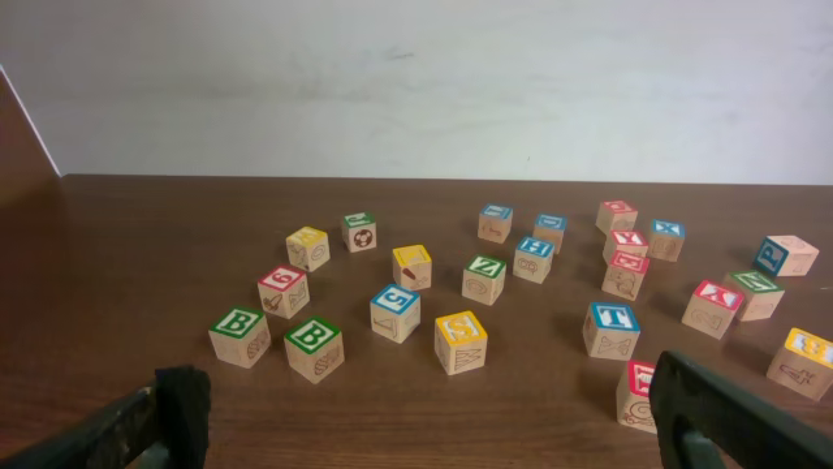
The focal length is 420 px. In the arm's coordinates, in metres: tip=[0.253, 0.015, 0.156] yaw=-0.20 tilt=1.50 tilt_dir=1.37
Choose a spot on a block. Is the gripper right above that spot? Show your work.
Block: at (314, 340)
Spot straight below the gripper: below the picture
Offset right in the picture ≈ -0.071 m
Offset up in the picture ≈ 0.157 m
Picture right, in the arm's axes = (cos(yaw), sin(yaw)) = (cos(-0.20), sin(-0.20)) = (0.980, -0.199)
Picture up, in the arm's axes = (-sin(yaw), cos(yaw)) = (0.199, 0.980)
Move = offset right * picture right + offset up * picture up = -0.071 * (0.980, -0.199) + 0.157 * (0.199, 0.980) = (-0.038, 0.168) m
Target = tip + move = (0.253, 0.015) + (-0.038, 0.168) = (0.215, 0.183) m
Length of the move = sqrt((-0.038)^2 + 0.168^2) = 0.172 m
Lined up (within 0.02 m)? 0.172 >= 0.02, so no
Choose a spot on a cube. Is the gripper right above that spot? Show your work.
Cube: at (241, 339)
Spot straight below the gripper: below the picture
Offset right in the picture ≈ -0.124 m
Offset up in the picture ≈ 0.159 m
Picture right, in the arm's axes = (cos(yaw), sin(yaw)) = (cos(-0.20), sin(-0.20)) = (0.980, -0.199)
Picture up, in the arm's axes = (-sin(yaw), cos(yaw)) = (0.199, 0.980)
Move = offset right * picture right + offset up * picture up = -0.124 * (0.980, -0.199) + 0.159 * (0.199, 0.980) = (-0.090, 0.180) m
Target = tip + move = (0.253, 0.015) + (-0.090, 0.180) = (0.163, 0.195) m
Length of the move = sqrt((-0.090)^2 + 0.180^2) = 0.201 m
Lined up (within 0.02 m)? 0.201 >= 0.02, so no
